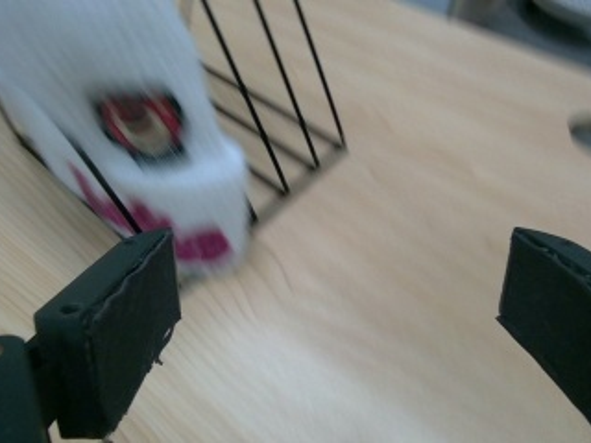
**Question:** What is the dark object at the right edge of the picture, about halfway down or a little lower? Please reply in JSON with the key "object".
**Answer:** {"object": "black gripper finger"}

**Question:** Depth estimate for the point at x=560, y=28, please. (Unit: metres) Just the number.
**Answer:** 1.516

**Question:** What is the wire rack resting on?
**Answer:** The tabletop.

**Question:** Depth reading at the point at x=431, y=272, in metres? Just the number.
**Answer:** 0.239

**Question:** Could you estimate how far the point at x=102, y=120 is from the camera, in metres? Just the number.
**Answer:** 0.173

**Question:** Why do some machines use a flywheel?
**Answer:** A flywheel stores rotational energy and helps keep a machine's speed steady.

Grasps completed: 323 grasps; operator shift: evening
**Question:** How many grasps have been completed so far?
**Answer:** So far, 323 grasps have been completed.

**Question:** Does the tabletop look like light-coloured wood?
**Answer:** Yes, it has a pale wood look.

